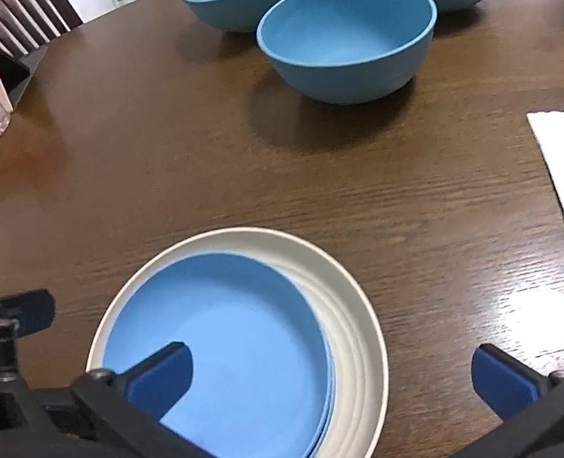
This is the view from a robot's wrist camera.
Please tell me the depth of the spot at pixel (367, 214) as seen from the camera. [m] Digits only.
0.303

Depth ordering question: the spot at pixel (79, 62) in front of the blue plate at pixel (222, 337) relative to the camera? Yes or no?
no

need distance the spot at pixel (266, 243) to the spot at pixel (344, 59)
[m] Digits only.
0.214

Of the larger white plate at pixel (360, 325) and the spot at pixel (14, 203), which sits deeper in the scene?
spot at pixel (14, 203)

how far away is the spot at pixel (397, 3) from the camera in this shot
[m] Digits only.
0.349

